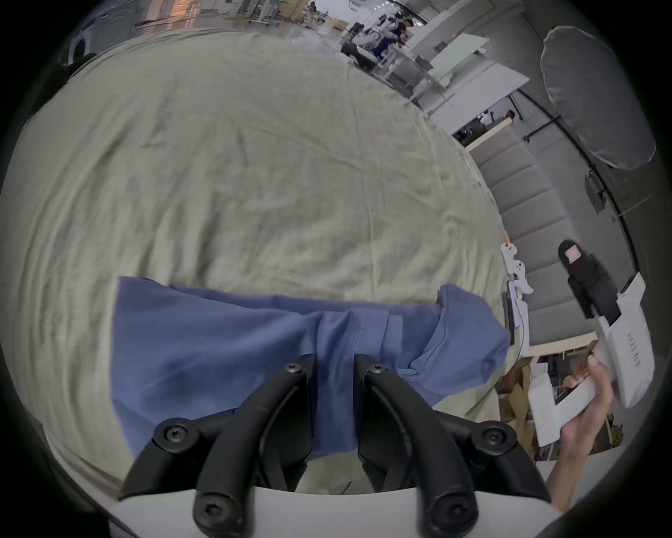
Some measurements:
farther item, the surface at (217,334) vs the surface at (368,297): surface at (368,297)
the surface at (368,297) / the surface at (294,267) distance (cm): 8
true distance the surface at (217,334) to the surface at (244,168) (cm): 16
